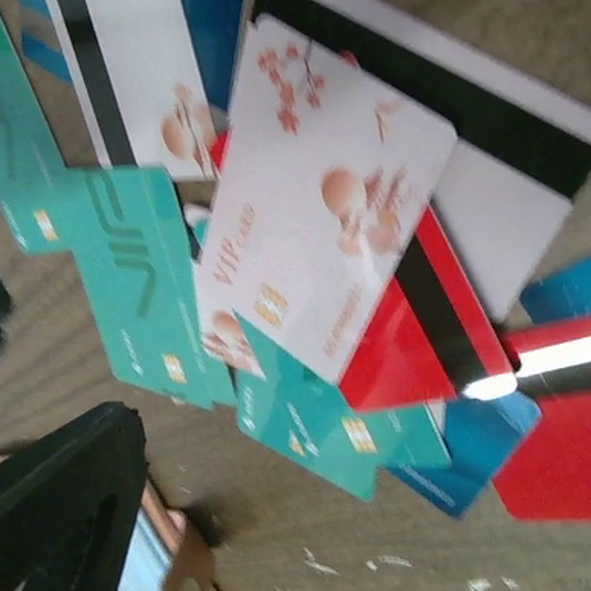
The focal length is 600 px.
I need to know which of the blue card at x=484, y=431 and the teal plastic credit card at x=290, y=411 is closer to the gripper fingertips. Reply in plain English.
Comparing the blue card at x=484, y=431 with the teal plastic credit card at x=290, y=411, the fingertips are nearer to the blue card.
